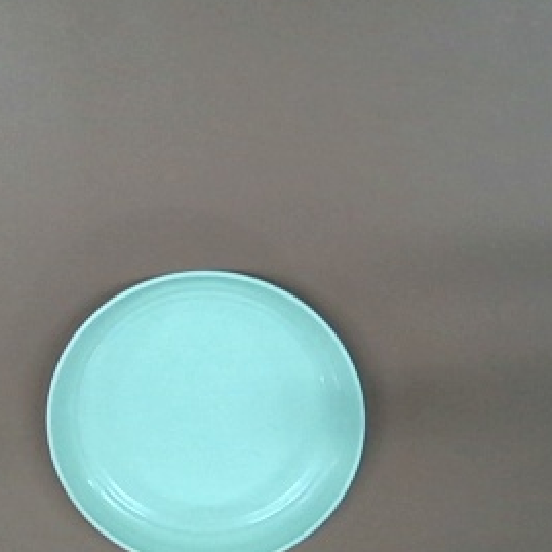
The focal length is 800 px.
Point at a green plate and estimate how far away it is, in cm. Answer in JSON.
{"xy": [208, 403], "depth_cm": 51.5}
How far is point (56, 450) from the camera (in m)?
0.501
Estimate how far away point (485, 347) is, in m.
0.502
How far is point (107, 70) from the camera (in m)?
0.469
